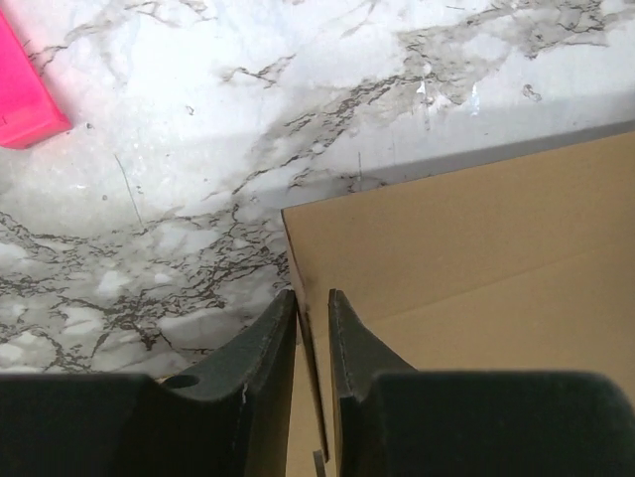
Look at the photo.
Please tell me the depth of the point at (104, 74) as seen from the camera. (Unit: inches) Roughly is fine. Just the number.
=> 7
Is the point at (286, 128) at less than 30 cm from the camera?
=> yep
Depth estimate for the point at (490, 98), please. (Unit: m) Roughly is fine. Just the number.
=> 0.22
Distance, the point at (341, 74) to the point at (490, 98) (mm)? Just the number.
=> 79
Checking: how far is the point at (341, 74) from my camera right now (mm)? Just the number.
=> 204
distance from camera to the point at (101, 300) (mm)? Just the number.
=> 211
